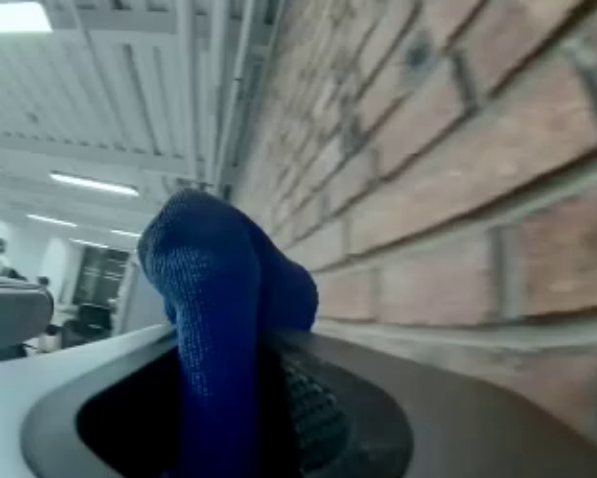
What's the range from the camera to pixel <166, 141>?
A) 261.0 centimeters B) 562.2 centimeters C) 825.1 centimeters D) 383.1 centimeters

A

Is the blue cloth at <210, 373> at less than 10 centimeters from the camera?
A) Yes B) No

A

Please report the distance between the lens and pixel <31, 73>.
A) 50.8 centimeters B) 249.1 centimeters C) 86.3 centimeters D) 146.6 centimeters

D

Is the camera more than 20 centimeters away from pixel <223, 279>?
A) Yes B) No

B

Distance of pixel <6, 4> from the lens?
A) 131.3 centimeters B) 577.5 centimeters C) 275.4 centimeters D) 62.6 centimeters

D

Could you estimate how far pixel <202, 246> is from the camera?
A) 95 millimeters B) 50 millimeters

A

